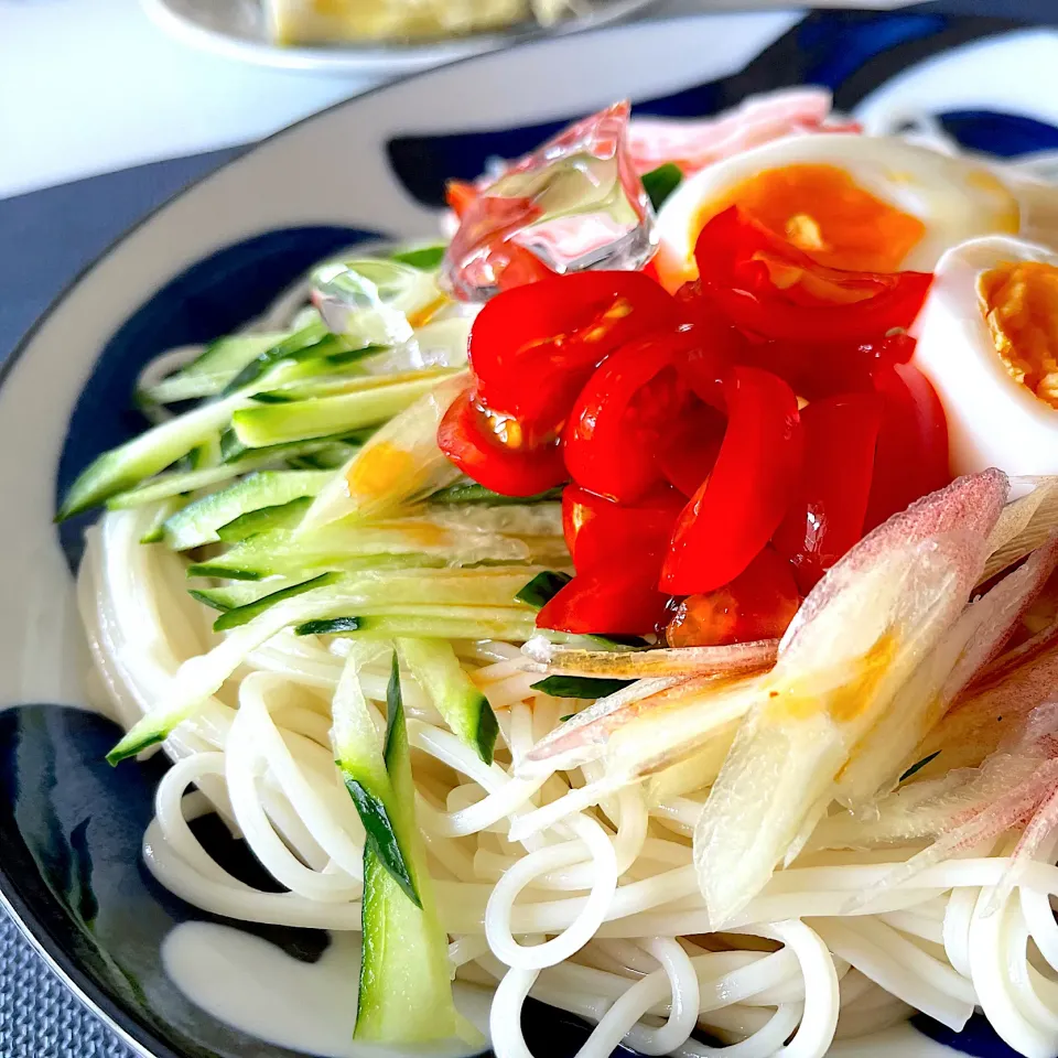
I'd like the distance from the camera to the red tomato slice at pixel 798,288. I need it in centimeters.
Estimated at 21.9cm.
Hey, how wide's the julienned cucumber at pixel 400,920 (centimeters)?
Something like 0.9cm.
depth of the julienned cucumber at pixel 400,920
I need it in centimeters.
About 20.1cm.
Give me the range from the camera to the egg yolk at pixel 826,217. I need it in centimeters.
25.8cm.
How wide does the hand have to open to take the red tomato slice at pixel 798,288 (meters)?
0.012m or so.
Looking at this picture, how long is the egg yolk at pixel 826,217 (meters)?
About 0.030m, I think.
